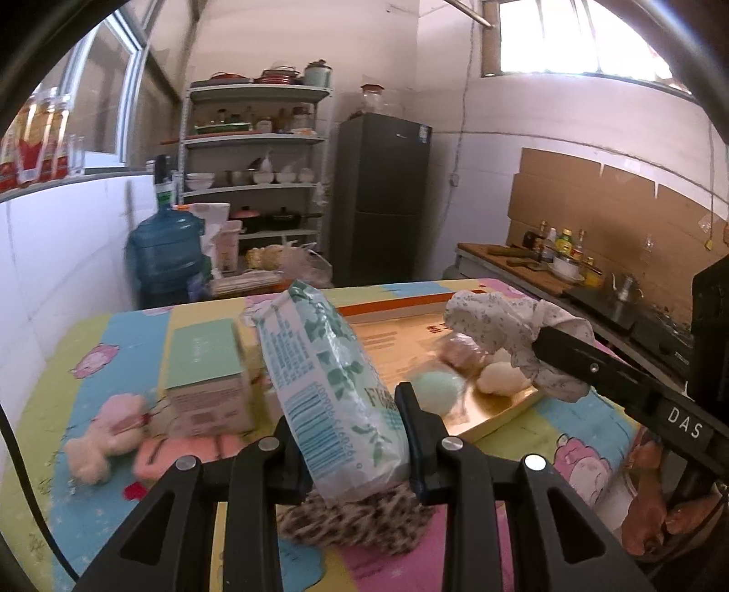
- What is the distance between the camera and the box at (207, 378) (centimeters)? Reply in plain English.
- The box at (207, 378) has a depth from the camera of 17.7 centimeters.
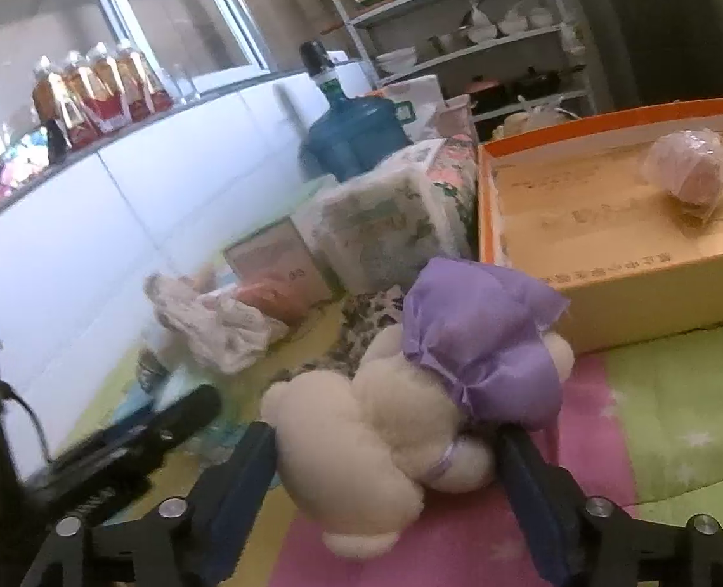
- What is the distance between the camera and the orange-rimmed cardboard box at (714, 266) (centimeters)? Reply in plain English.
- The orange-rimmed cardboard box at (714, 266) has a depth from the camera of 9.4 centimeters.
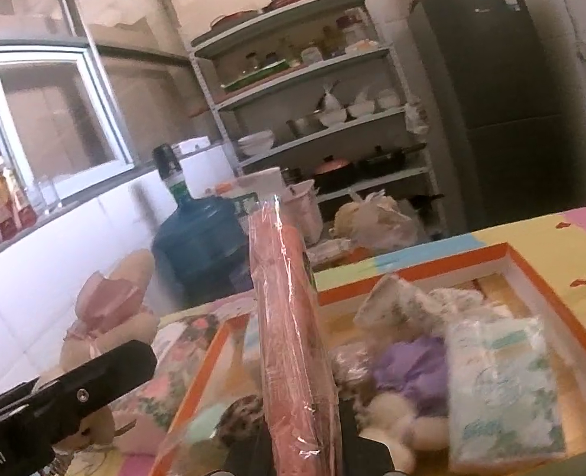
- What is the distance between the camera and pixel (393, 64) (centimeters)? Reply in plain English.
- Pixel (393, 64) has a depth from the camera of 172.1 centimeters.
